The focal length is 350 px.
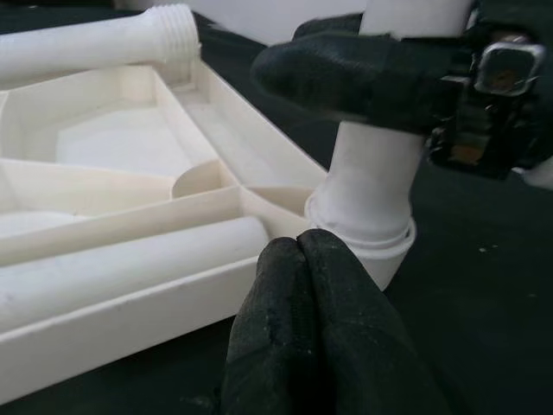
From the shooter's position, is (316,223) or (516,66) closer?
(516,66)

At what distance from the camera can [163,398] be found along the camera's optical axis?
149mm

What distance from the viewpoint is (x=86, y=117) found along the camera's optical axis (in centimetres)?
30.9

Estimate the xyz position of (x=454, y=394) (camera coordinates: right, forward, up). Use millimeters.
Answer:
(79, 162, -83)

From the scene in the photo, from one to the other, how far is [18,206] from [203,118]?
16.3cm

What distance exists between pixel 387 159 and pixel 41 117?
11.17 inches

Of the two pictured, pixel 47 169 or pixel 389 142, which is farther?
pixel 47 169

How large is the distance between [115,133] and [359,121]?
9.73 inches

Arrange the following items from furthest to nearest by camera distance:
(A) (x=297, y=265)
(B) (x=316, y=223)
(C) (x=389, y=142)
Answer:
(B) (x=316, y=223) → (C) (x=389, y=142) → (A) (x=297, y=265)

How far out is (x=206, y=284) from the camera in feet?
0.482

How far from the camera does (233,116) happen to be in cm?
30.7

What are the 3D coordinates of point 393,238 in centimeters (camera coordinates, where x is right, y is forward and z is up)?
(5.2, 16.2, -1.2)

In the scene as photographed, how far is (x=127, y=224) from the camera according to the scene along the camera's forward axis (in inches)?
6.82

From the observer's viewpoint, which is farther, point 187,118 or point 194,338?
point 187,118

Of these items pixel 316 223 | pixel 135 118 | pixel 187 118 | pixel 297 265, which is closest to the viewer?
pixel 297 265

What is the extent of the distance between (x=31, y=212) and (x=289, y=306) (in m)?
0.207

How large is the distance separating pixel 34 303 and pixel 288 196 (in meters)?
0.122

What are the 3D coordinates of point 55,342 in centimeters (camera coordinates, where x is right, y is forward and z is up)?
(-8.0, 12.6, -4.6)

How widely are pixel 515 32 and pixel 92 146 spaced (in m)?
0.280

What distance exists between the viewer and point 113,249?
162 millimetres

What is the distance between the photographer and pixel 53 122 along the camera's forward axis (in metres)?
0.292

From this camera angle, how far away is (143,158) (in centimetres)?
27.2

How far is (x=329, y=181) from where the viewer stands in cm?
16.6
